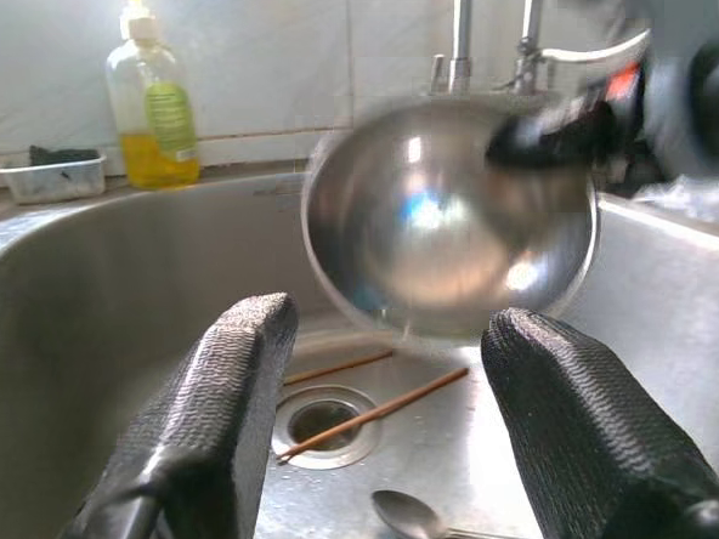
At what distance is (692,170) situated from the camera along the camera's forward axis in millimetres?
195

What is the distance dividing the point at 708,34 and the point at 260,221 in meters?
0.394

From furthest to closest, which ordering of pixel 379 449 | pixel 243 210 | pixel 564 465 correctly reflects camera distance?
pixel 243 210 → pixel 379 449 → pixel 564 465

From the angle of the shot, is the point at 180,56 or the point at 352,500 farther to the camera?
the point at 180,56

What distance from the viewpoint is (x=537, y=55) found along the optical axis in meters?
0.488

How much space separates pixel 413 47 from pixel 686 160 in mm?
425

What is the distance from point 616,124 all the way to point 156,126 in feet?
1.209

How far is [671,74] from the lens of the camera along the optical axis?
7.39 inches

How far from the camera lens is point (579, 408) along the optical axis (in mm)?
67

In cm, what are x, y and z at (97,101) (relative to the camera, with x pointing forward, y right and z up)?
(46.8, -24.9, 16.0)

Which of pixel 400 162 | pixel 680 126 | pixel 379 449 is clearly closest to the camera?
pixel 680 126

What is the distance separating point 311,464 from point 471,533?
0.140 meters

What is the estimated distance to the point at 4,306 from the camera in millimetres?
291

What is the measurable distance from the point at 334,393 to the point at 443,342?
271 mm

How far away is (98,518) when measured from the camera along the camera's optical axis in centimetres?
5.5

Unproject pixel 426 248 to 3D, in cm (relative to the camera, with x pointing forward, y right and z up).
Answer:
(27.8, 3.8, 1.2)

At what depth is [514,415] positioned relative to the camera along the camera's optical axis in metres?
0.089

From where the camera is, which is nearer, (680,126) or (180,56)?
(680,126)

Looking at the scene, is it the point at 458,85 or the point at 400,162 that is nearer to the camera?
the point at 400,162

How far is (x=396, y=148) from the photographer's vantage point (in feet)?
0.921

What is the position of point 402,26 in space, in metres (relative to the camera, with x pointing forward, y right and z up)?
(0.546, 0.048, 0.269)

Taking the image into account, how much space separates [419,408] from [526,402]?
40.2cm

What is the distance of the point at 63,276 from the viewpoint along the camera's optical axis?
37.0 cm
